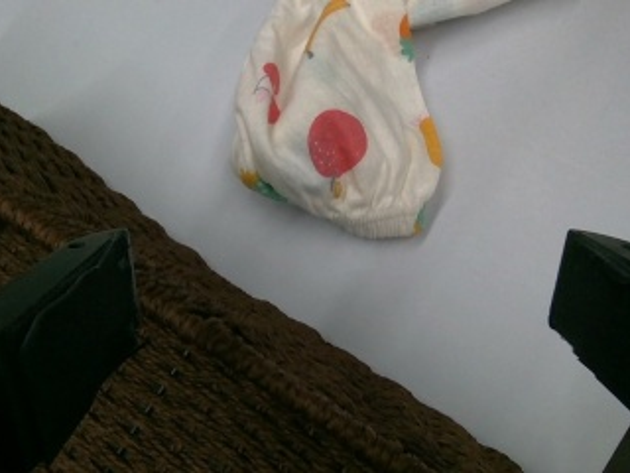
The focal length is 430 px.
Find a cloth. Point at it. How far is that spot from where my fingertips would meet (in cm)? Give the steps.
Where the fingertips would meet: pixel (347, 265), depth ≈ 11.4 cm
Cloth: pixel (337, 142), depth ≈ 19.9 cm
Ahead = object depth - fingertip depth = 19.9 - 11.4 = 8.5 cm
Right of the fingertips ≈ 0.3 cm
Down from the fingertips ≈ -5.1 cm
Straight-line distance = √(ahead² + right² + down²) = √(8.5² + 0.3² + (-5.1)²) = 9.9 cm
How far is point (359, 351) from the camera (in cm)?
21.8
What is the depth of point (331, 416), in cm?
10.3
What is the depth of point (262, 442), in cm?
21.4
